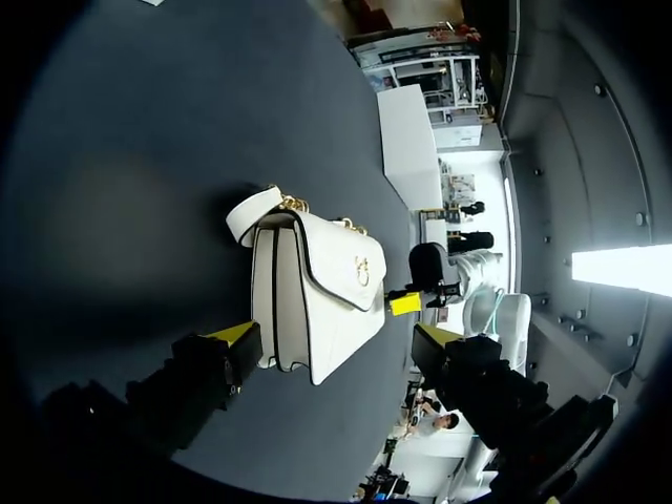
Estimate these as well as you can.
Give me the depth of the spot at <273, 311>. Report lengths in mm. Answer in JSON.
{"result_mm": 167}
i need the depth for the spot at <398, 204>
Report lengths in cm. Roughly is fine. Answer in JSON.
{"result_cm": 71}
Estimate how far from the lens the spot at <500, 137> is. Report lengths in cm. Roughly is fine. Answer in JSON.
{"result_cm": 352}
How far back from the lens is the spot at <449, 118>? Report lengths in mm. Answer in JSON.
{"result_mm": 3414}
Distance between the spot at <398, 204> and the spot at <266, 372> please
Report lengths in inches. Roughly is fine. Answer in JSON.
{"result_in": 26}
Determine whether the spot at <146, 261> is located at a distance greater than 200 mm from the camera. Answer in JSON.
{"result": false}
